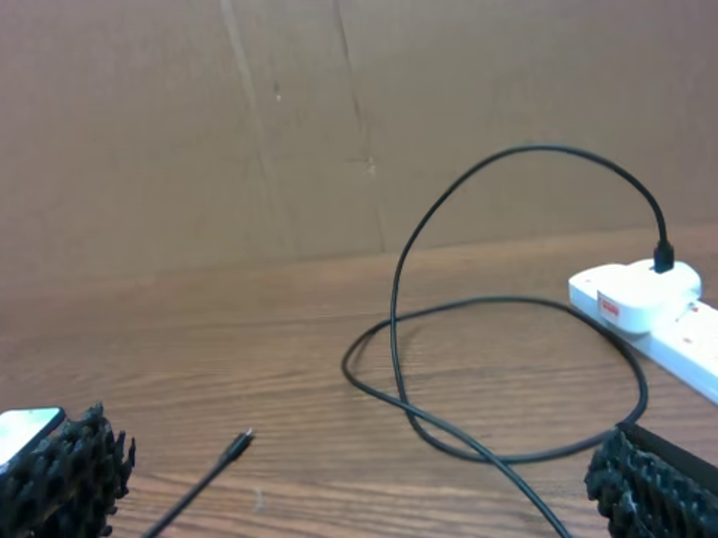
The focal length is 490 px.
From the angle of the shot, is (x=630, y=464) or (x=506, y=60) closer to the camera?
(x=630, y=464)

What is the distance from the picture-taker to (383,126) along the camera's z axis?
0.593m

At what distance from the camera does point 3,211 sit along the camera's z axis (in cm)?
81.2

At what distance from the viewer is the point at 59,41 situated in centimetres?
65.7

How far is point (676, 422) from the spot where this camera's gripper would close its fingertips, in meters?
0.300

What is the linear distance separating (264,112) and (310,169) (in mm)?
92

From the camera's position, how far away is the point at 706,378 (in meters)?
0.315

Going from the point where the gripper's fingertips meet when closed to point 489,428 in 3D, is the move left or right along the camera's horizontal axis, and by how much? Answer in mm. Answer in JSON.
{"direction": "right", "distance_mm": 90}

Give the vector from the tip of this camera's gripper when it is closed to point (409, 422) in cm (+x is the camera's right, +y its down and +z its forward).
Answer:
(3.5, 8.0, 26.7)

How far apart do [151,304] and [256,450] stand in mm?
378

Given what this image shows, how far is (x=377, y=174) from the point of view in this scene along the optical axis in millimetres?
620

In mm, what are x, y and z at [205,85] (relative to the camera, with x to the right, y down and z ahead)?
(-198, -237, 629)

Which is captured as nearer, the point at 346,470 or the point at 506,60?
the point at 346,470

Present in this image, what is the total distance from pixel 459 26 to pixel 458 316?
1.037 feet

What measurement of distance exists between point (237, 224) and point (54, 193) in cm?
31.4

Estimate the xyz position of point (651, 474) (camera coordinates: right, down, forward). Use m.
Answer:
(0.049, 0.034, 0.079)

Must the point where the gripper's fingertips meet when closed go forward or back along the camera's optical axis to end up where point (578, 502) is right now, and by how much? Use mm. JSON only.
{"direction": "forward", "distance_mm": 178}

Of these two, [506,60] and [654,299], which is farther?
[506,60]

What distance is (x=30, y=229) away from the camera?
2.670ft

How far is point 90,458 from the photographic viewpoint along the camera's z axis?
0.083 metres

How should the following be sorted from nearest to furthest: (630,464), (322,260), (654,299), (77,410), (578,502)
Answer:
(630,464) → (578,502) → (654,299) → (77,410) → (322,260)

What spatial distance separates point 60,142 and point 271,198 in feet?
1.110

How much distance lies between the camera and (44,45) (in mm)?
667

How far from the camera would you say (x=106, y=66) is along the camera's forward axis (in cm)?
65.4

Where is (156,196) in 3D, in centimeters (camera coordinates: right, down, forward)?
(-29.9, -10.7, 72.2)

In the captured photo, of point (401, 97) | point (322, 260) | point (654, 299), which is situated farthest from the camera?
point (322, 260)

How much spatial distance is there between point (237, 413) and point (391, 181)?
34.3 centimetres
